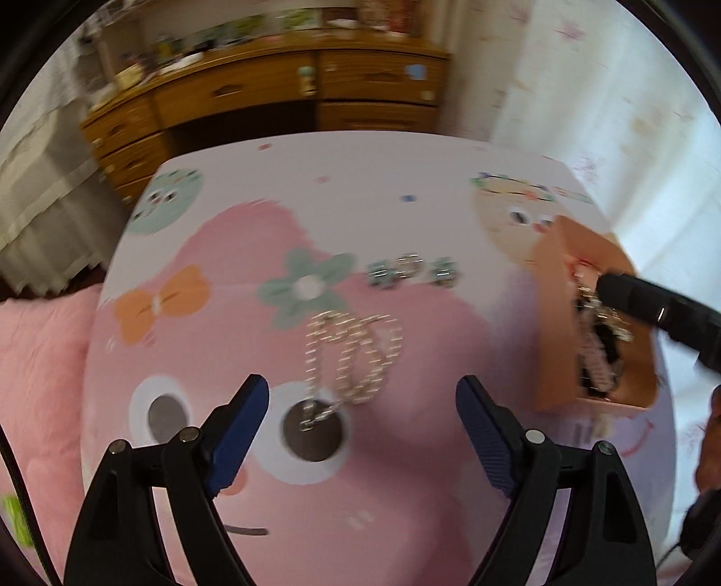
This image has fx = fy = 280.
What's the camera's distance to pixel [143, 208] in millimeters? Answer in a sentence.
I'd say 254 mm.
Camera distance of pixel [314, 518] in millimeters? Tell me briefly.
137 mm, roughly.
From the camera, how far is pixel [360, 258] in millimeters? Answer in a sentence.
The depth is 224 mm.
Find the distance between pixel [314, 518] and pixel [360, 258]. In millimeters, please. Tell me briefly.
Somewhere around 197 mm.
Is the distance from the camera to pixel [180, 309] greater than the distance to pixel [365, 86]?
No.
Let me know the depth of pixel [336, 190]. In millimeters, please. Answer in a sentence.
Its depth is about 262 mm.
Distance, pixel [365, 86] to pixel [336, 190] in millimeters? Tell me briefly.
Roughly 560 mm in a straight line.
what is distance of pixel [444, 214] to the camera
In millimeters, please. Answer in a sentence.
It's about 253 mm away.
